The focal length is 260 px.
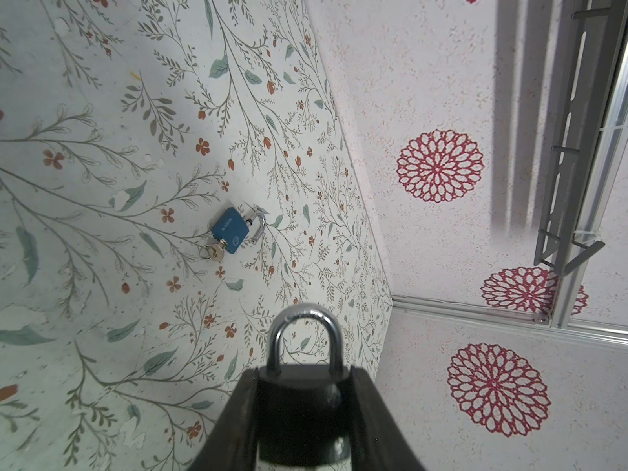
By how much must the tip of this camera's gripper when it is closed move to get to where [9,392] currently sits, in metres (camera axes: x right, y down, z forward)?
(-0.190, 0.044, 0.066)

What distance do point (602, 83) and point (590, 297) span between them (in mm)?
530

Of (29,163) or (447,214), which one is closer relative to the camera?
(29,163)

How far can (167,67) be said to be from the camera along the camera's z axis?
9.59 inches

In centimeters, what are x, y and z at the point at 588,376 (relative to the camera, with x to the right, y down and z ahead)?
(62.8, 30.1, 63.1)

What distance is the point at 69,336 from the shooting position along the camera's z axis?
0.185 meters

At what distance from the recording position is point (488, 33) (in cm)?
41.9

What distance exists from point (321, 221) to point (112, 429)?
37.2cm

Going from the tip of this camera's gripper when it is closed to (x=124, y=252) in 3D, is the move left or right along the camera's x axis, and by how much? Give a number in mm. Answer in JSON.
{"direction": "left", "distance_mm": 155}

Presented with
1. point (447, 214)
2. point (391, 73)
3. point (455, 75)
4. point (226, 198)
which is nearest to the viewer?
point (226, 198)

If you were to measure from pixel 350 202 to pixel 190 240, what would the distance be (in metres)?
0.392

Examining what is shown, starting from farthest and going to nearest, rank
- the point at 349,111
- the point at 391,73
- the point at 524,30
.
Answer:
the point at 349,111 → the point at 391,73 → the point at 524,30

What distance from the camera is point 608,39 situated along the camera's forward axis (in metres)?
0.289

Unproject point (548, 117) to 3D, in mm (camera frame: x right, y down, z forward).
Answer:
(393, -186, 456)

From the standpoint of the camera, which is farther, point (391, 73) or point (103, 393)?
point (391, 73)

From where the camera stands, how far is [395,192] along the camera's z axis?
67.3 cm

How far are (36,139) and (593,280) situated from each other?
3.015 feet

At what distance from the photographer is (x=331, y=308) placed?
1.706 ft

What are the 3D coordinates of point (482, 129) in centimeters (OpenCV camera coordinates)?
(31.9, -18.8, 50.9)

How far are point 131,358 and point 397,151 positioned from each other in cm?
58.3

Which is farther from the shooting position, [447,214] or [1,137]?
[447,214]

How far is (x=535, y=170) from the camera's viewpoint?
0.516m

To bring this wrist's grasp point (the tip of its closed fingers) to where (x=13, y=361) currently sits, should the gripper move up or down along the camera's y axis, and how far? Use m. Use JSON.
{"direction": "down", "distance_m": 0.026}

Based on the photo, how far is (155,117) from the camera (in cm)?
23.5

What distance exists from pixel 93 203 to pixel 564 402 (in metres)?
0.922

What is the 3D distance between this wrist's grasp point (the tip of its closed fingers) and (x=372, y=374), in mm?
718

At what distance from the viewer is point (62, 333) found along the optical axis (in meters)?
0.182
